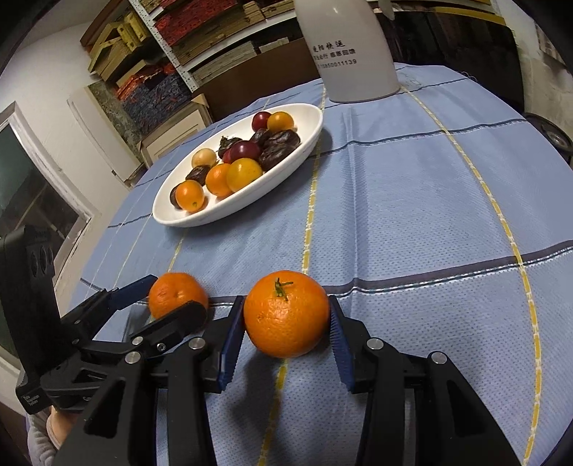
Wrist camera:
sensor-to-pixel (155, 91) distance	1077 millimeters.
camera depth of pixel (459, 238)	114 millimeters.
pixel (165, 104) depth value	1156 millimeters.
pixel (155, 91)–pixel (165, 104) distance	138 millimeters.
